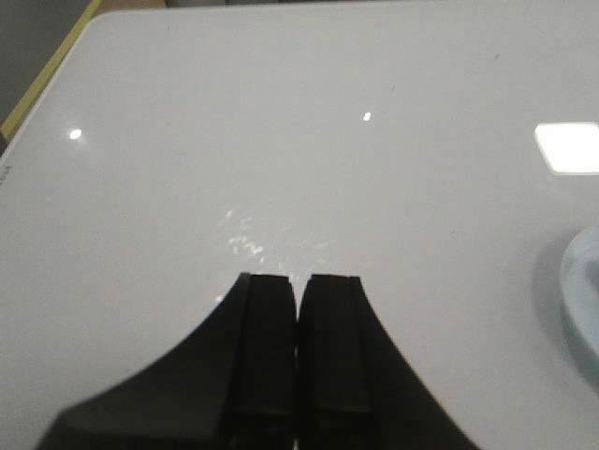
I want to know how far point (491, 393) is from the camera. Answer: I'd estimate 337 mm.
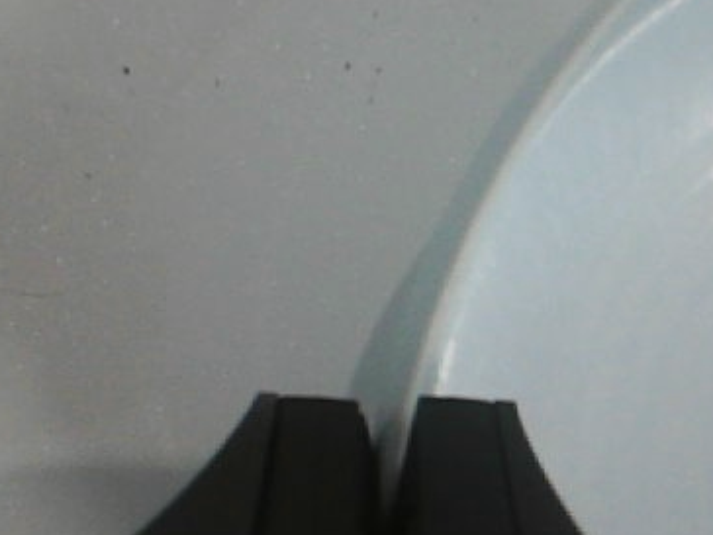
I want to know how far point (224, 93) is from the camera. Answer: I'd estimate 167 mm.
